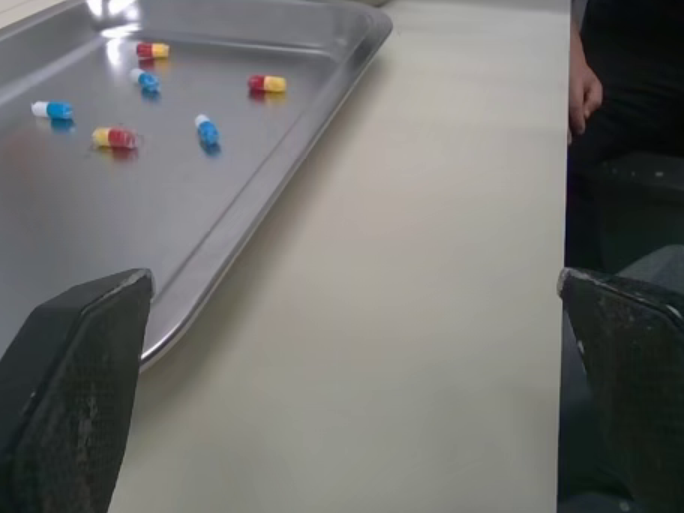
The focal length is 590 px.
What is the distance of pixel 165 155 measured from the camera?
253mm

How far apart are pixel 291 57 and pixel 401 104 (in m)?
0.088

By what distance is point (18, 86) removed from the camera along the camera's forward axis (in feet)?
1.020

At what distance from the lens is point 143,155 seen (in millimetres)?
253

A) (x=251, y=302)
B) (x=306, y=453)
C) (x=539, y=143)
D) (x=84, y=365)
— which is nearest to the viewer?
(x=84, y=365)

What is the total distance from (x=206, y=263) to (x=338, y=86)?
0.403ft

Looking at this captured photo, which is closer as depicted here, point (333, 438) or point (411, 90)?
point (333, 438)

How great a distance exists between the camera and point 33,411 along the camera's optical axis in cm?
6.0

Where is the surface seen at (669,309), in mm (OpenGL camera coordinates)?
(42, -7, -77)

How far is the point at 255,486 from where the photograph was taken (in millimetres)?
135

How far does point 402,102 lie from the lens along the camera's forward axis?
29.7 cm

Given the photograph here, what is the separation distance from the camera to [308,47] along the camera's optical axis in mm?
354

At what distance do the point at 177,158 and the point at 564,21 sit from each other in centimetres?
28.6

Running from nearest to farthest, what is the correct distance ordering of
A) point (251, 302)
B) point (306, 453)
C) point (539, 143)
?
1. point (306, 453)
2. point (251, 302)
3. point (539, 143)

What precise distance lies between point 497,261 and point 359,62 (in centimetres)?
12.5

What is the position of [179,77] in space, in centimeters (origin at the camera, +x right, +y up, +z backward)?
(-9.0, 10.0, -32.2)

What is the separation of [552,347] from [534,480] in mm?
44

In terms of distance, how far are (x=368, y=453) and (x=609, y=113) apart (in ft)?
3.005

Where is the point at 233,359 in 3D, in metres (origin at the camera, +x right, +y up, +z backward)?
(-0.030, -0.028, -0.165)

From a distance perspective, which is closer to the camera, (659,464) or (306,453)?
(659,464)

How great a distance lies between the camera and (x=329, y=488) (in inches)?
5.35

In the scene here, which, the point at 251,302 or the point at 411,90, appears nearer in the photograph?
the point at 251,302

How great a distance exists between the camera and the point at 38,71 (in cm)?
32.5
